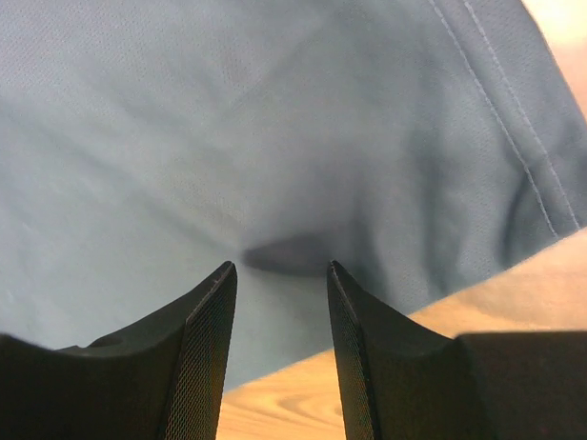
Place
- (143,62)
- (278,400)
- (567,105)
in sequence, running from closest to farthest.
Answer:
(567,105) → (143,62) → (278,400)

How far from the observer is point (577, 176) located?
11.6cm

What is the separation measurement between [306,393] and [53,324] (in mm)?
145

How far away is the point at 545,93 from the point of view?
11.0 cm

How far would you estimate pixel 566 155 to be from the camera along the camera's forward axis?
0.115 m

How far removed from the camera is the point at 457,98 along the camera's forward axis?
11.6cm

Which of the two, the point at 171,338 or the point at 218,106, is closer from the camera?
the point at 171,338

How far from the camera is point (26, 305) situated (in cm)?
20.6

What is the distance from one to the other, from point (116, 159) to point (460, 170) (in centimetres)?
13.2

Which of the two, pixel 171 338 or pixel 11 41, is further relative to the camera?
pixel 11 41

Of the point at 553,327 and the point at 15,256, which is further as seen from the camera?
the point at 15,256

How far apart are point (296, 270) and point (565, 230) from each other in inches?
3.81

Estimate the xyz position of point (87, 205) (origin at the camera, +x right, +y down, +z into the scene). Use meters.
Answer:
(-0.092, -0.007, 0.165)

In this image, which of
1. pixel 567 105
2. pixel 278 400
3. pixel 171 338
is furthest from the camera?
pixel 278 400

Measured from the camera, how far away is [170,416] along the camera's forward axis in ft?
0.240

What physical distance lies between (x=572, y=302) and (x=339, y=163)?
98 mm

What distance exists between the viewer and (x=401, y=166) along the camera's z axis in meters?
0.128

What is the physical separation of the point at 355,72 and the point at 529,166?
2.49 inches

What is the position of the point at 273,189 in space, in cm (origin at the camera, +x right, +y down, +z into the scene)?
(-0.8, -1.2, 14.3)

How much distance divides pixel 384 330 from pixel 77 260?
0.161 metres

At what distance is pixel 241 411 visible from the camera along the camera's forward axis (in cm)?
20.0

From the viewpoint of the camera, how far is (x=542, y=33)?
0.342ft

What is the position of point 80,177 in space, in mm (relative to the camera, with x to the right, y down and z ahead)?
(-92, -18, 160)
